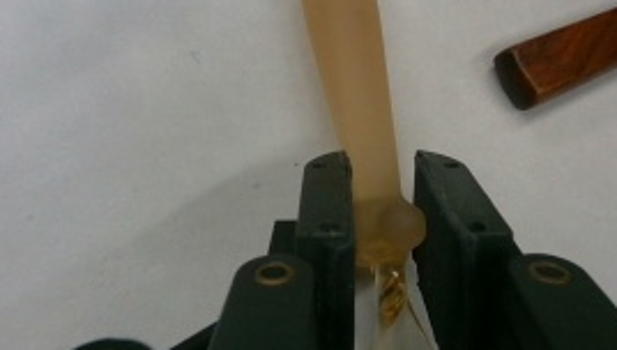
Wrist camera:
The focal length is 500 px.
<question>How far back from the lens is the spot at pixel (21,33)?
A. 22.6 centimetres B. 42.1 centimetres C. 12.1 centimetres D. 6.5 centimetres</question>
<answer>C</answer>
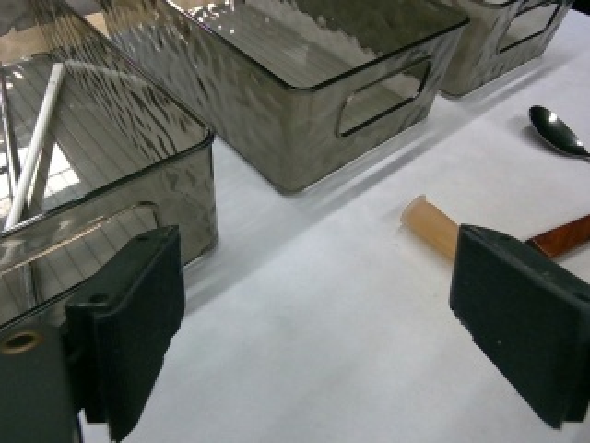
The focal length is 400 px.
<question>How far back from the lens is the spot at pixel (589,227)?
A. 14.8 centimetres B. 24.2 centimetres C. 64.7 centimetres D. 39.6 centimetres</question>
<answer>B</answer>
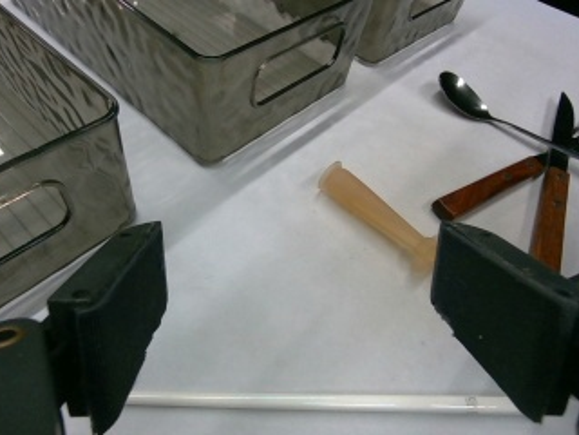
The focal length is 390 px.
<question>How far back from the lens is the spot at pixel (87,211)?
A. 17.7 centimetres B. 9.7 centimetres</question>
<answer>A</answer>
